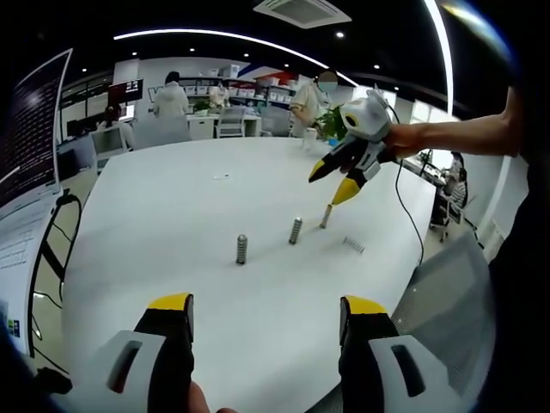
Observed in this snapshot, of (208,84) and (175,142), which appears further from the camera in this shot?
(208,84)

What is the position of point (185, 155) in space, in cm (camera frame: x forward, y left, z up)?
(74.5, 39.7, 27.5)

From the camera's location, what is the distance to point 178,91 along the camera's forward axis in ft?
5.81

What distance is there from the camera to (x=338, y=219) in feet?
1.51

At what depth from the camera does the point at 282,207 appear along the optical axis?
1.530ft

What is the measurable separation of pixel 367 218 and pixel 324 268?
0.28 metres

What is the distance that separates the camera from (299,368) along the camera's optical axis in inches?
6.36

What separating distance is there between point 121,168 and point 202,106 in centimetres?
309.6

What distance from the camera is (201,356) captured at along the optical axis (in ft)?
0.52

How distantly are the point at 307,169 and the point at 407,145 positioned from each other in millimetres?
530

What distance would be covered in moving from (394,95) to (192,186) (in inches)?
255.88

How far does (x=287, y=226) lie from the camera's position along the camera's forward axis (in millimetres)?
403

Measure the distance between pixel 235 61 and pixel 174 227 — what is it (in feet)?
20.93

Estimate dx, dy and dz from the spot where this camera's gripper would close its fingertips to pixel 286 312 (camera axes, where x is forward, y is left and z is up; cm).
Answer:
(11.6, -1.9, -8.1)

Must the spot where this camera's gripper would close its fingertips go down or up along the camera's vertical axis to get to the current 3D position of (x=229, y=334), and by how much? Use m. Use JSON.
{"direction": "down", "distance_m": 0.095}

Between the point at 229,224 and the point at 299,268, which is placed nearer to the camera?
the point at 299,268

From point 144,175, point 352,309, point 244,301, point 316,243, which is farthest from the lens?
point 144,175

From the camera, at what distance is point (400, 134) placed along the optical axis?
0.24m

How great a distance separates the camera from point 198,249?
30.7cm

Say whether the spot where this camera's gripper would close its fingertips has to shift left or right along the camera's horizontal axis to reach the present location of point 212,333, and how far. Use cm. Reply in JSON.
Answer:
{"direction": "left", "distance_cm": 7.8}

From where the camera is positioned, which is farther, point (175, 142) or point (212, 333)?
point (175, 142)

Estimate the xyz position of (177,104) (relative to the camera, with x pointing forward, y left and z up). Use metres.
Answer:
(1.865, 1.246, 1.467)

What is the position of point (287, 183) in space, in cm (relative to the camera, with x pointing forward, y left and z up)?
(60.2, -5.5, 10.4)

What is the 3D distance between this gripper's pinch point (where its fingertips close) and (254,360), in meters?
0.13

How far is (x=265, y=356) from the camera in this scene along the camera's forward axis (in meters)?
0.17

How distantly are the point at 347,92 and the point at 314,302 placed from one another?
6.97 meters

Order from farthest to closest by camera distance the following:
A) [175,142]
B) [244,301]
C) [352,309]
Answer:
1. [175,142]
2. [244,301]
3. [352,309]
